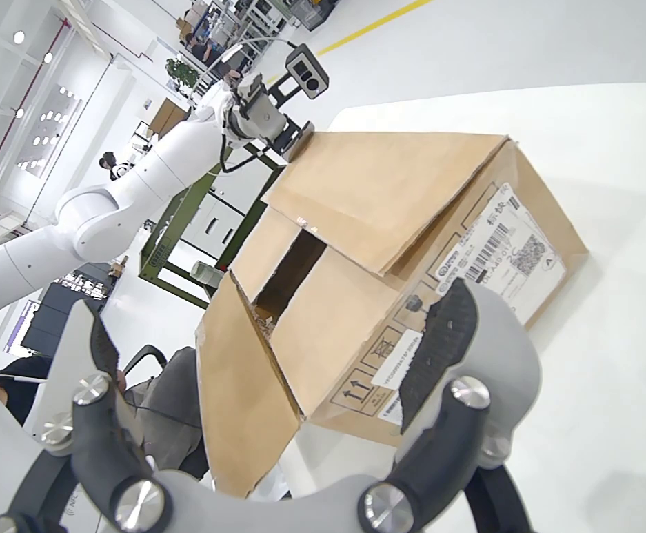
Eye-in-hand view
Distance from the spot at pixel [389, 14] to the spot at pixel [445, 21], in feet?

~3.0 feet.

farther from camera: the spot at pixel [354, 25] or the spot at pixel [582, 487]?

The spot at pixel [354, 25].

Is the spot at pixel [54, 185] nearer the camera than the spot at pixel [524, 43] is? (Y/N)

N.

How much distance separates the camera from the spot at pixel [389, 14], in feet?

~8.9 feet.

